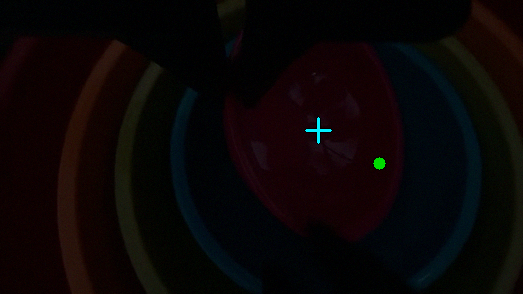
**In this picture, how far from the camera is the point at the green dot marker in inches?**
5.4 inches

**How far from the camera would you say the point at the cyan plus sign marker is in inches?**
5.4 inches

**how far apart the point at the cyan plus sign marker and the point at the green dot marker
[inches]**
1.4 inches

